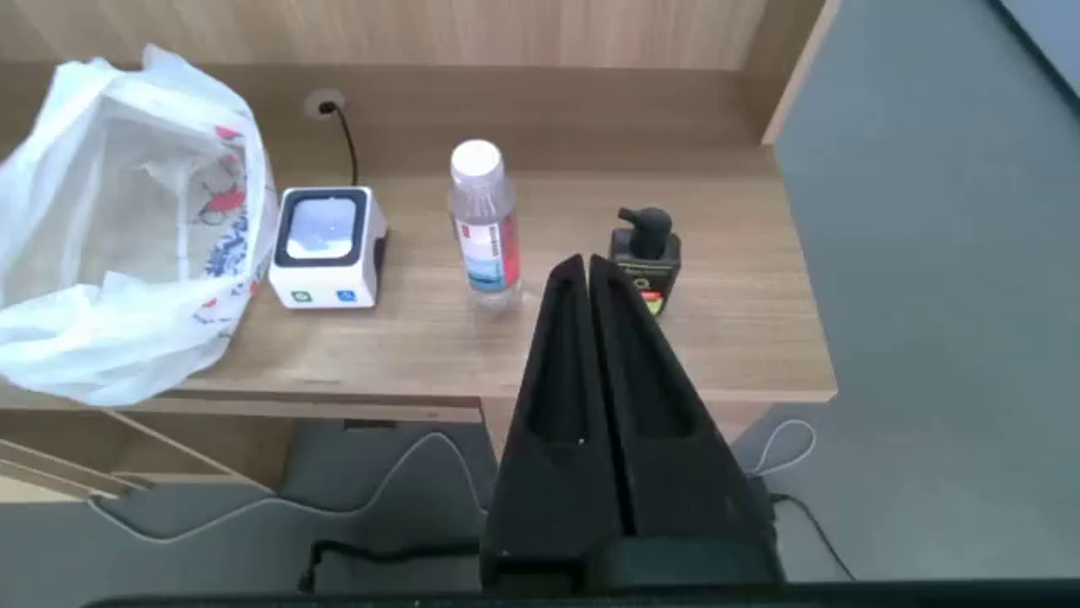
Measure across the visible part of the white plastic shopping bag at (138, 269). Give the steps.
Actual span ≈ 33.0 cm
Edges: (138, 71), (138, 401)
Span in pixels = 401 - 71 = 330 px
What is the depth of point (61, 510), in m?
1.078
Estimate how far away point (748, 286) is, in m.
0.623
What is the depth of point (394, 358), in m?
0.562
